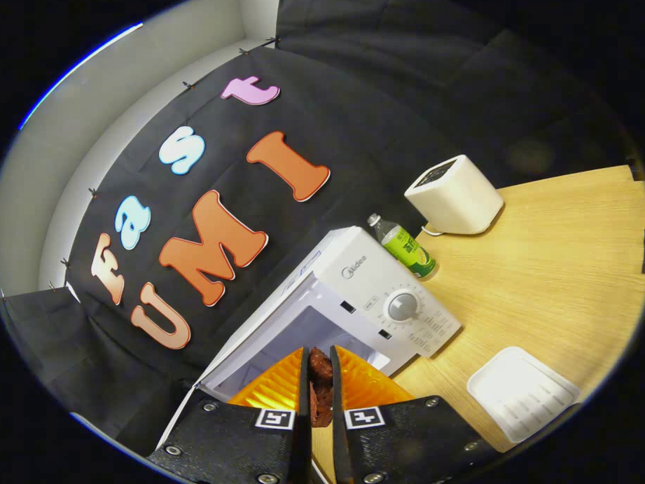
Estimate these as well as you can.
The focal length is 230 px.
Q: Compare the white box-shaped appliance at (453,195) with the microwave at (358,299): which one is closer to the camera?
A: The microwave
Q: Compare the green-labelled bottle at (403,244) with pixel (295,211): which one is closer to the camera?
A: The green-labelled bottle at (403,244)
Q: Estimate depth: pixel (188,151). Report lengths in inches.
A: ~28 in
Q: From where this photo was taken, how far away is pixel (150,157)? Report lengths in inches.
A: ~28 in
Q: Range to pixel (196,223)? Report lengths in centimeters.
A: ~72 cm
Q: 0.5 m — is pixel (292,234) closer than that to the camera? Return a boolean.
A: False
